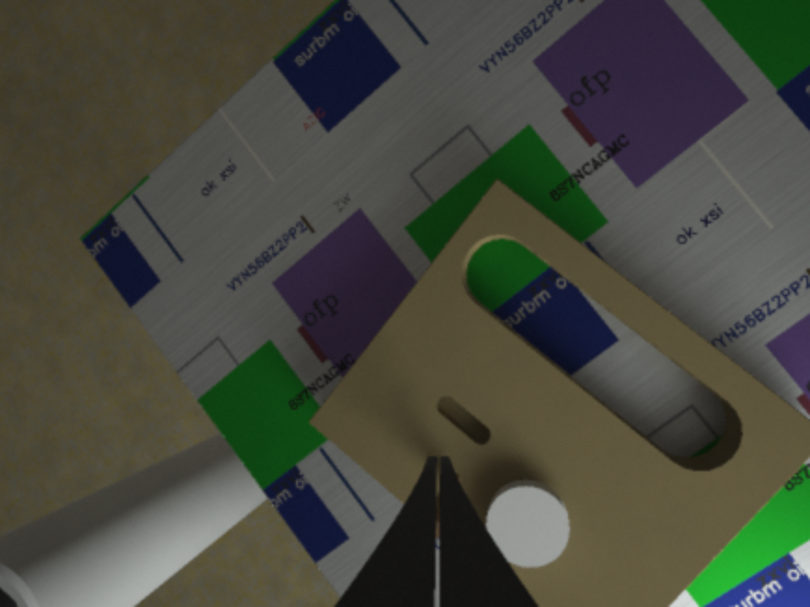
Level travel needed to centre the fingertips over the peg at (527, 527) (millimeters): 61 mm
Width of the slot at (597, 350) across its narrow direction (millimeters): 37 mm
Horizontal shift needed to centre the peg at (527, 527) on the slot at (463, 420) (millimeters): 56 mm
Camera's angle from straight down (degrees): 14 degrees
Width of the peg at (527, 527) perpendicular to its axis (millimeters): 38 mm
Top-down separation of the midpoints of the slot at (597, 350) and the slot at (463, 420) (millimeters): 71 mm
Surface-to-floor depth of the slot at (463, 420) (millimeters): 8 mm
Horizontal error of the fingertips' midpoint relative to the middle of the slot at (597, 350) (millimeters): 66 mm
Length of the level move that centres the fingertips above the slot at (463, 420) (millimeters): 8 mm
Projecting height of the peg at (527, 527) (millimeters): 8 mm
